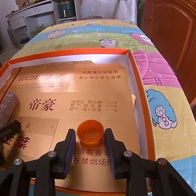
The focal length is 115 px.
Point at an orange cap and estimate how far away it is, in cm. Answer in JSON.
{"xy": [90, 134], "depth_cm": 12.1}
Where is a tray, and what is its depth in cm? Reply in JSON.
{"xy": [141, 93], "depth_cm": 14.1}
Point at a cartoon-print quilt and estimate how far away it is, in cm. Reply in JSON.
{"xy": [163, 109], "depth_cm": 15.2}
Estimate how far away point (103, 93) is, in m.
0.17
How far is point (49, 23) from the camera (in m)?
1.52
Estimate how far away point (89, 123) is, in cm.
12.4
